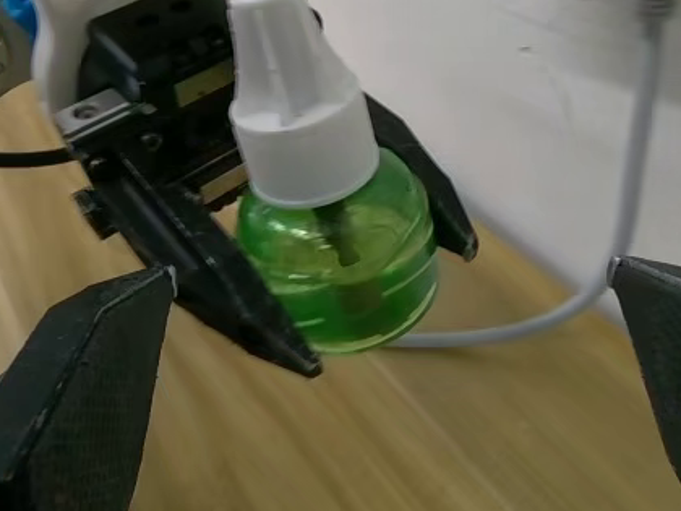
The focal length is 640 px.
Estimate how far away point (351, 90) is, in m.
0.128
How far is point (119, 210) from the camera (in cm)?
15.8
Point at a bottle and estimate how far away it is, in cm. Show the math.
Location: (334, 226)
Opposite edges: (235, 59), (403, 333)
Apparent span = √((403 - 235)² + (333 - 59)²) = 321 px
True span ≈ 7.2 cm
Depth = focal length × true span / apparent span = 640 × 7.2 / 321 = 14.4 cm
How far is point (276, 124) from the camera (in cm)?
12.5
